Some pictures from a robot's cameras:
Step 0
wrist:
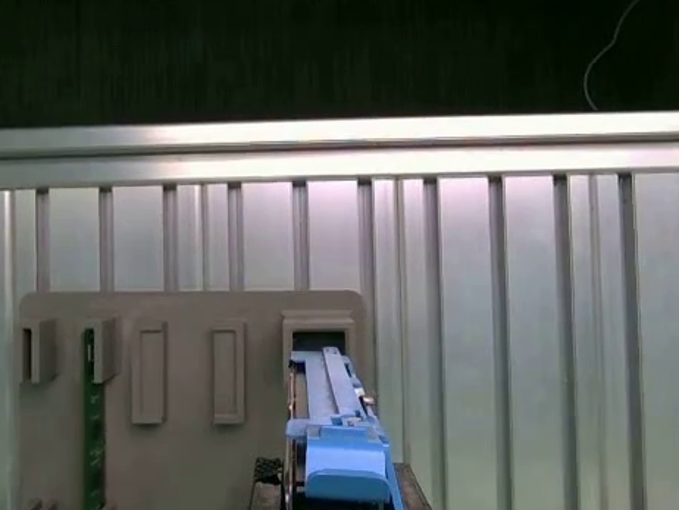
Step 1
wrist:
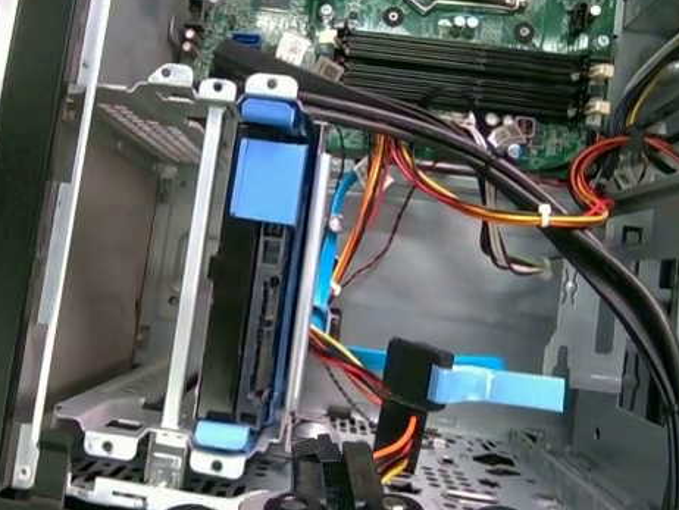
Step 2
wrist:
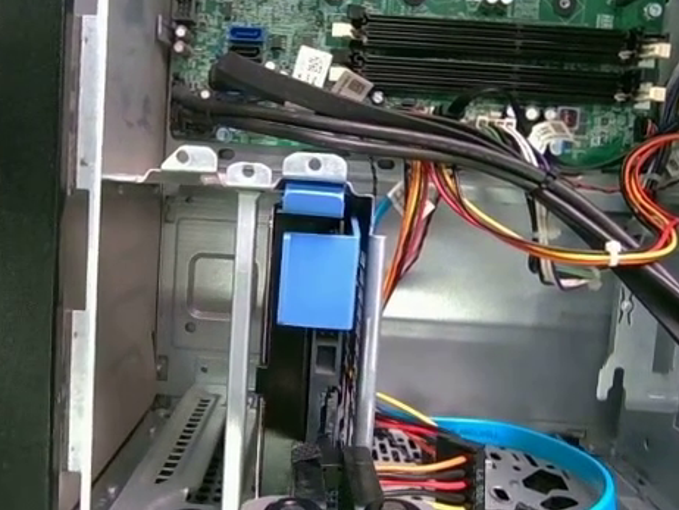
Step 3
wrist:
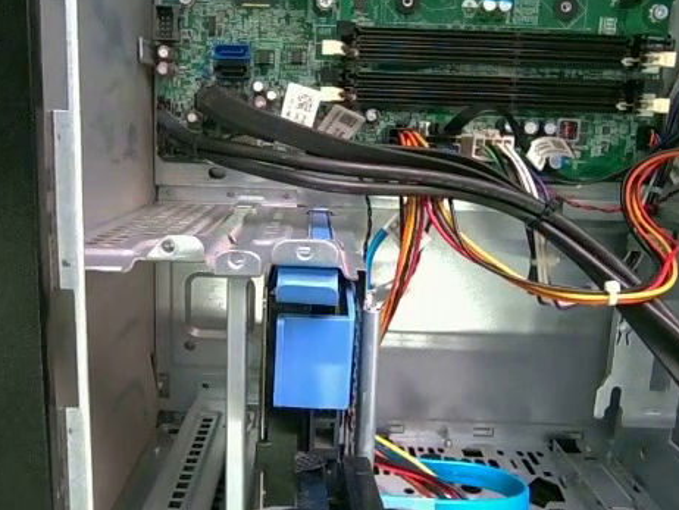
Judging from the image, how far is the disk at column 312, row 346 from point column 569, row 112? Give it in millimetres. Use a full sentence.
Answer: The segment joining the disk at column 312, row 346 and point column 569, row 112 has a length of 195mm.
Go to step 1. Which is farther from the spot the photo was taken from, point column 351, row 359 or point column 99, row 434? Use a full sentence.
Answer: Ranking point column 351, row 359 and point column 99, row 434 by depth, the farther comes out as point column 351, row 359.
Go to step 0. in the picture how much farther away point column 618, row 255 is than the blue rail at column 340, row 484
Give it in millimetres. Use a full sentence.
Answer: The front-to-back separation from the blue rail at column 340, row 484 back to point column 618, row 255 is 247mm.
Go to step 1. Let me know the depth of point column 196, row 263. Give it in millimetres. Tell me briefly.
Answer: Measured from the camera, point column 196, row 263 is 188mm away.
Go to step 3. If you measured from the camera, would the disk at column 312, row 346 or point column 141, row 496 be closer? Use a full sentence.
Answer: Looking at the disk at column 312, row 346 and point column 141, row 496, what sits nearer the lens is the disk at column 312, row 346.
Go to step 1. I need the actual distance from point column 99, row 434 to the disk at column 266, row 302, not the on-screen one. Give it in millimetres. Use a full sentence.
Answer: The segment joining point column 99, row 434 and the disk at column 266, row 302 has a length of 68mm.
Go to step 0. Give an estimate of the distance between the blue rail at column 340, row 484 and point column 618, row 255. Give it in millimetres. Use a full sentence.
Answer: In the real scene, the blue rail at column 340, row 484 and point column 618, row 255 are separated by 303mm, point to point.
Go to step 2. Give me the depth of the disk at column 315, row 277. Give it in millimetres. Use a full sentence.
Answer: The camera depth at the disk at column 315, row 277 is 162mm.
